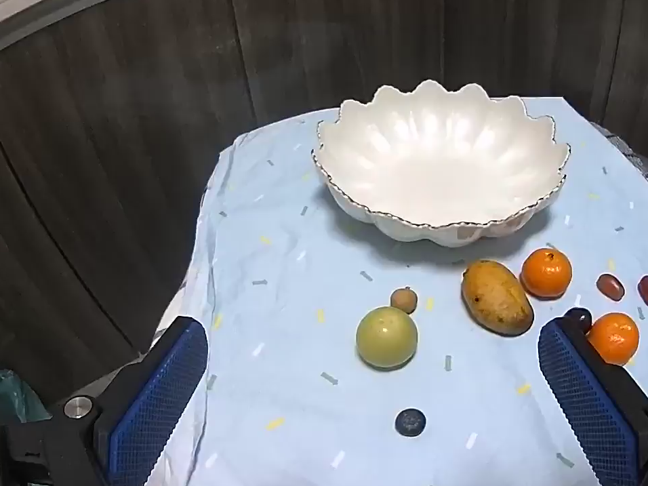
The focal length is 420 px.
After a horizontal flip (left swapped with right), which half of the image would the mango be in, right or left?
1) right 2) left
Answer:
2)
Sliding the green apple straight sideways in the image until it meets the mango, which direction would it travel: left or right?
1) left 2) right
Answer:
2)
